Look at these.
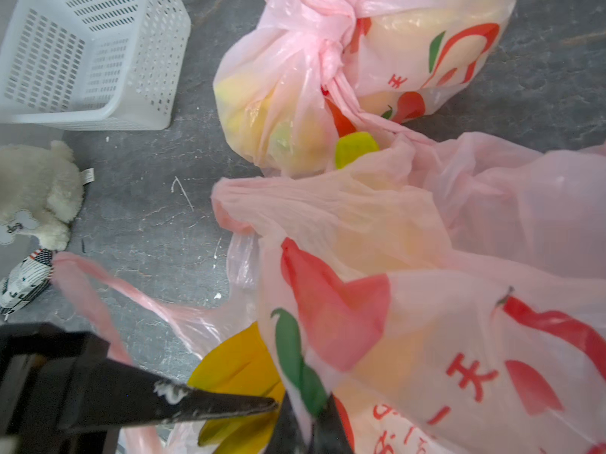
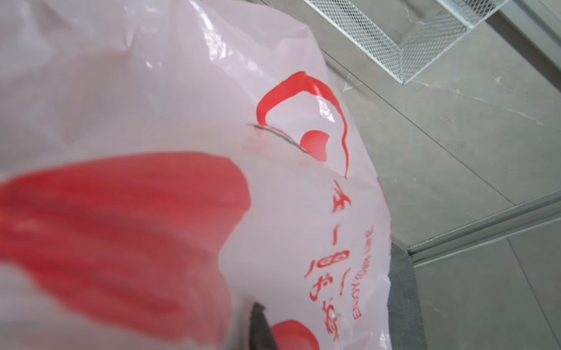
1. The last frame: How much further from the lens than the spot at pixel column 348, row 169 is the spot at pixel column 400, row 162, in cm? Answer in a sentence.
It's 41.1 centimetres deeper.
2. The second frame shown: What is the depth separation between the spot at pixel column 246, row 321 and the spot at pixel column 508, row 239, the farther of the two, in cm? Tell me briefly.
About 54.8 centimetres.
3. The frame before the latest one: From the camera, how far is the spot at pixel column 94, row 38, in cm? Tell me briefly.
Somewhere near 53.6 centimetres.
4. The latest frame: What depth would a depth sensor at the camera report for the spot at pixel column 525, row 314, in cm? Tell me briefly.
56.7 centimetres.
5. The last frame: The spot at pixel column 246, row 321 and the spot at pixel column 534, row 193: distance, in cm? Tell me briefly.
About 70.7 centimetres.
